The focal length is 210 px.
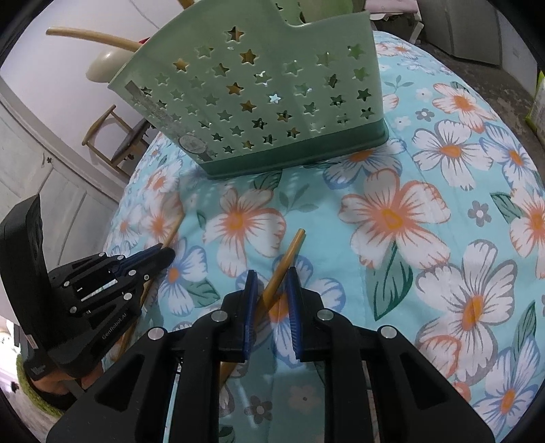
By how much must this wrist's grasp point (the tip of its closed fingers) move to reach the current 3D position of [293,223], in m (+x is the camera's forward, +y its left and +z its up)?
(0.005, -0.014, 0.038)

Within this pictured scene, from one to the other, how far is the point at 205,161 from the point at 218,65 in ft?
0.341

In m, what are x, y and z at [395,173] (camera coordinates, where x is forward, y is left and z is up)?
(0.117, -0.082, 0.034)

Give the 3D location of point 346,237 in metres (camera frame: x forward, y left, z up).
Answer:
(0.116, -0.045, -0.007)

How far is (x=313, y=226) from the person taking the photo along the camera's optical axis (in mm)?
128

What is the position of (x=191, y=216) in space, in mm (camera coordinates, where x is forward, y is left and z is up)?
(181, 71, 8)

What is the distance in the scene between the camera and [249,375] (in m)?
0.099

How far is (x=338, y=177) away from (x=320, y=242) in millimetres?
48

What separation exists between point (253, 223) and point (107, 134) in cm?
170.6

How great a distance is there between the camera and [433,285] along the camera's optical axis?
0.264 ft

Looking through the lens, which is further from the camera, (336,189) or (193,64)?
(336,189)

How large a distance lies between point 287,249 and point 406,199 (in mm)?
81

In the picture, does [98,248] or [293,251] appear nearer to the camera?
[293,251]

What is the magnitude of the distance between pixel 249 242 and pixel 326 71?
12.0cm

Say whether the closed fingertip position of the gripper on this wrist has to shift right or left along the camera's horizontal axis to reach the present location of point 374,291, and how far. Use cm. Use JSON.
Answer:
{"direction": "right", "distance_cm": 5.3}

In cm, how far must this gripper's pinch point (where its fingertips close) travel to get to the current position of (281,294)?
1.4

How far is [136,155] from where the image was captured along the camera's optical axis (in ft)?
3.614

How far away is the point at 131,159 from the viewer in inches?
44.46

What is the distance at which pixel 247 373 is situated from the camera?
0.328 ft

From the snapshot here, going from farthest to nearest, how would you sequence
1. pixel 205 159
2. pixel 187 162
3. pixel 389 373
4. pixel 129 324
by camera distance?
pixel 187 162, pixel 205 159, pixel 129 324, pixel 389 373

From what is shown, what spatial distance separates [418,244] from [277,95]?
0.120m

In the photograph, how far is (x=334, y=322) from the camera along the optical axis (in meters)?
0.071

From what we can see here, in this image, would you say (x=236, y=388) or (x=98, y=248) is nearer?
(x=236, y=388)

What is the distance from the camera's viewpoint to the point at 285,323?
0.351ft

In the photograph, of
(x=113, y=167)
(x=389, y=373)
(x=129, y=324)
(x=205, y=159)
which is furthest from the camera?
(x=113, y=167)

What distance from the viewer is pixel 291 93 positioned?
11.0 centimetres

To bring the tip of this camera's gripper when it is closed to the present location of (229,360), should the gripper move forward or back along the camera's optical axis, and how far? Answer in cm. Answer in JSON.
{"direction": "back", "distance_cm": 6.7}
